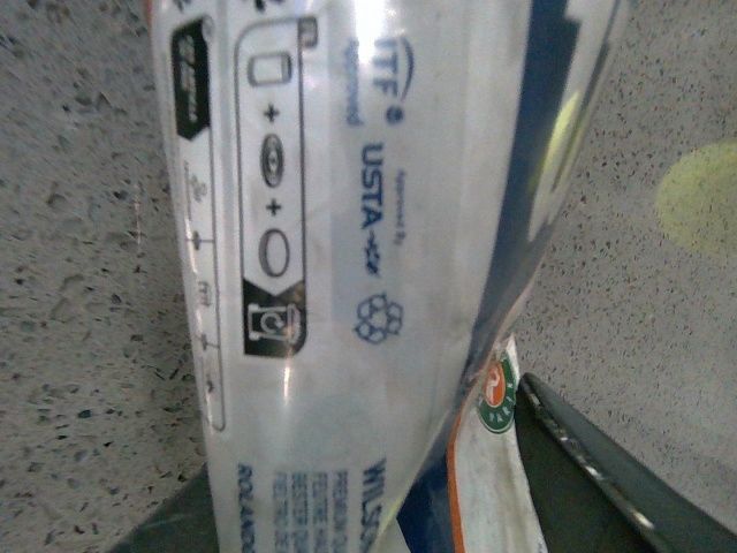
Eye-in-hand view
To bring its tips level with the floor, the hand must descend 3.2 cm.
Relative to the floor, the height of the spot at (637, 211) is 0.0 cm.
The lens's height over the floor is 11.0 cm.
